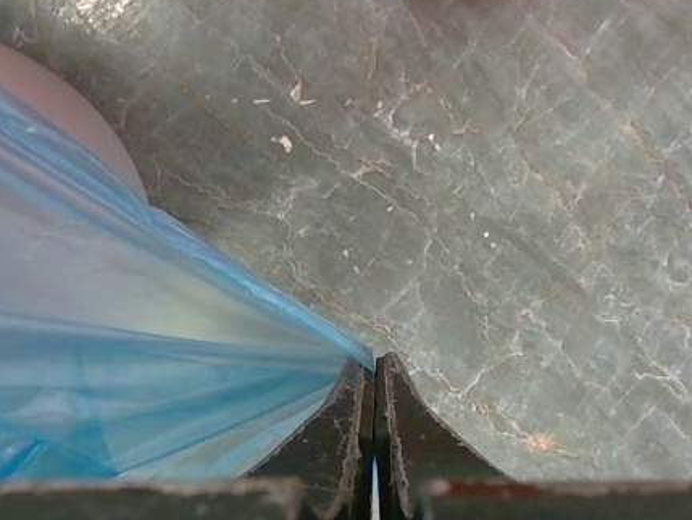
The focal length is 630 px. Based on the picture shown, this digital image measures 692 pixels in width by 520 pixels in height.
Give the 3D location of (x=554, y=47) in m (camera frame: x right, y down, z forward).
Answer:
(0.109, -0.110, 0.328)

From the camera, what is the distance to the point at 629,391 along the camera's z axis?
37.3cm

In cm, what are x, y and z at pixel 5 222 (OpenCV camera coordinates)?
(-13.3, -1.5, 25.5)

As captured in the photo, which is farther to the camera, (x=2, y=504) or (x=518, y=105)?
(x=518, y=105)

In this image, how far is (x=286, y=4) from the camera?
1.025 ft

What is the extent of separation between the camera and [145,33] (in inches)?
12.18

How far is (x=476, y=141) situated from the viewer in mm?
334

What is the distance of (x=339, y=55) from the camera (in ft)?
1.047

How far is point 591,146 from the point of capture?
34.0 centimetres

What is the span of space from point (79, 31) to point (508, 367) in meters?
0.282

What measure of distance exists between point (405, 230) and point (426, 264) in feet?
0.073

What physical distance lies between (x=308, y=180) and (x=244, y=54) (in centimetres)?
6.8

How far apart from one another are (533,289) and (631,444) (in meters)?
0.126

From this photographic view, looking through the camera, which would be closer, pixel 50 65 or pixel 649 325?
pixel 50 65

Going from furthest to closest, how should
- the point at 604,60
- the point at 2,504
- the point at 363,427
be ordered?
the point at 604,60
the point at 363,427
the point at 2,504

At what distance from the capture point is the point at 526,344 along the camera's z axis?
36.0 centimetres

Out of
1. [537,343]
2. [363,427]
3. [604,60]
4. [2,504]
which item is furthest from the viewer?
[537,343]

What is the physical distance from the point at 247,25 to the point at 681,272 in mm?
277

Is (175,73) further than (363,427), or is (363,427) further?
(175,73)

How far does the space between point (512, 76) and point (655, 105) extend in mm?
84

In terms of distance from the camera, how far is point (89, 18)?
306mm

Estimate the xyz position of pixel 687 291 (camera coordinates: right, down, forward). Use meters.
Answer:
(0.204, 0.019, 0.364)

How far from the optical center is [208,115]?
31.9cm
